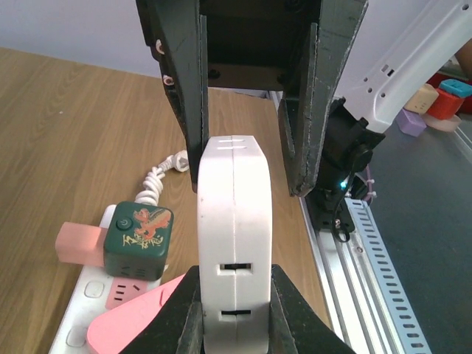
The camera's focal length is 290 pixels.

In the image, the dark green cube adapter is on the left.
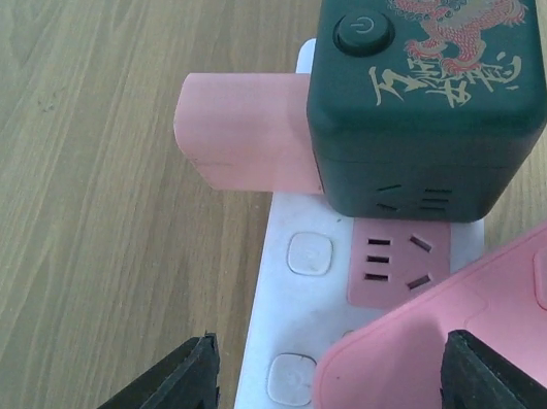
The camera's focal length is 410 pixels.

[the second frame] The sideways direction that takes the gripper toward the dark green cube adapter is right.
